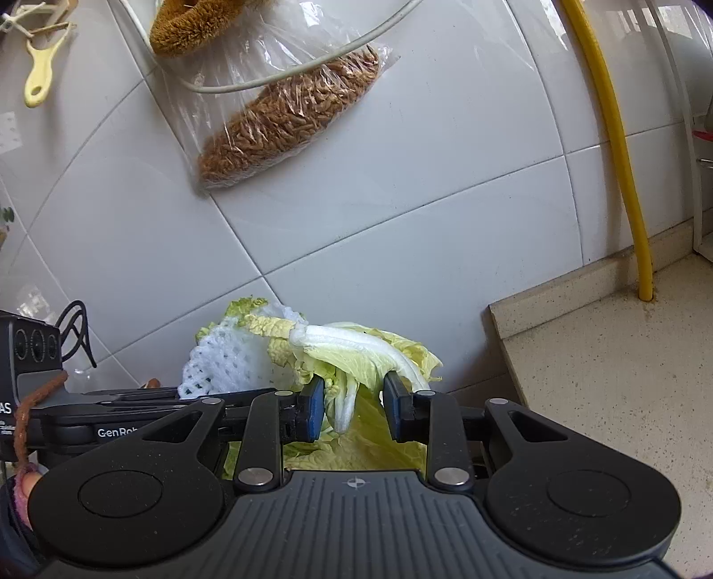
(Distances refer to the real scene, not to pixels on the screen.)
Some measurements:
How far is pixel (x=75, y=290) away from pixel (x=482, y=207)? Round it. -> ~21 in
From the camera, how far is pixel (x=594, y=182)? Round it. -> ~10 in
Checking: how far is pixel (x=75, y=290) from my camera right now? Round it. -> ~14 in
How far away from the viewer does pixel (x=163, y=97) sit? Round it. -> ~9 in
